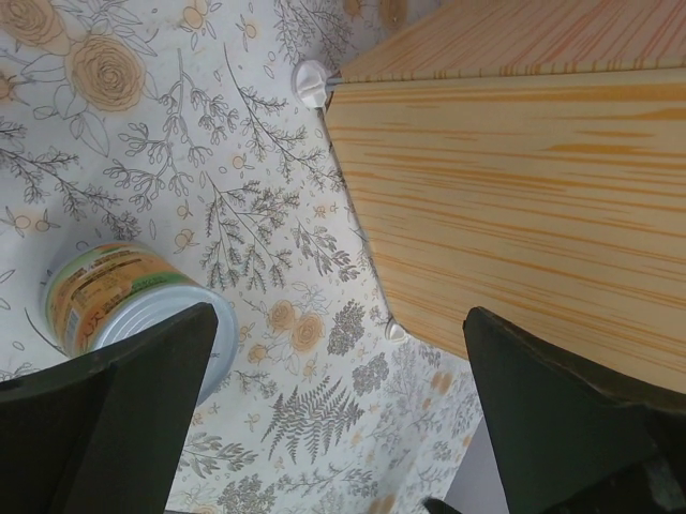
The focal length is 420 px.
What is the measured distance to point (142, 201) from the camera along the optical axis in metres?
0.260

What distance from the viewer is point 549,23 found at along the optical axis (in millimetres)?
272

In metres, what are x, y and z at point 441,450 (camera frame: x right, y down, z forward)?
(0.168, 0.333, 0.732)

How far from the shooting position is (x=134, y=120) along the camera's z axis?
246mm

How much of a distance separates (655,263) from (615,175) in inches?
2.46

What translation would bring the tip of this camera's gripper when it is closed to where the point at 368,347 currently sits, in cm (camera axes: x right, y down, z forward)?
(2.9, 8.0, 33.4)

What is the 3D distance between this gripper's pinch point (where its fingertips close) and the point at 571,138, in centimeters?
17.2

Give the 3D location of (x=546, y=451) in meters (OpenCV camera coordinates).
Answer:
(0.043, 0.041, 0.088)

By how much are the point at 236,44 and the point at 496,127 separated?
0.181m

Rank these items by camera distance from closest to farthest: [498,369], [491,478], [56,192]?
[498,369], [56,192], [491,478]

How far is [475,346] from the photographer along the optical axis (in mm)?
139

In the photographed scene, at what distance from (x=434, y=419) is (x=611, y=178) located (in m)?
0.543

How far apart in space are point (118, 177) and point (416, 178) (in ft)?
0.672

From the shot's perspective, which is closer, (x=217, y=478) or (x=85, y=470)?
(x=85, y=470)

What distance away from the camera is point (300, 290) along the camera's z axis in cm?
38.1

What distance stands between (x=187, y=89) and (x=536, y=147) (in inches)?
8.60

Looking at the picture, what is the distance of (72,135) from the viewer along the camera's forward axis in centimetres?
22.5

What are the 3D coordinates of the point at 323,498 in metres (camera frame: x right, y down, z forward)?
(-0.027, 0.282, 0.493)

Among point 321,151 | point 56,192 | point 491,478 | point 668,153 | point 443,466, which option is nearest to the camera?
point 668,153

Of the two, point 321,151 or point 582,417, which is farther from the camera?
point 321,151

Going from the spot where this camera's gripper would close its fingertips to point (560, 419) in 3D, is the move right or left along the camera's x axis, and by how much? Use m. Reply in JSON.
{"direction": "right", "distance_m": 0.047}

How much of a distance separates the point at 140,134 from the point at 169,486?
20.9 centimetres

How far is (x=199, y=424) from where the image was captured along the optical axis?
1.099 feet

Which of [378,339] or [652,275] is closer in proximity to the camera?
[652,275]

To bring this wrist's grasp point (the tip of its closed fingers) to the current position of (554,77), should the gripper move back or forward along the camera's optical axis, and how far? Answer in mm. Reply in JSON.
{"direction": "forward", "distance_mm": 64}

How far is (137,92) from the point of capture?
0.797ft

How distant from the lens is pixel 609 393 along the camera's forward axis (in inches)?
2.86
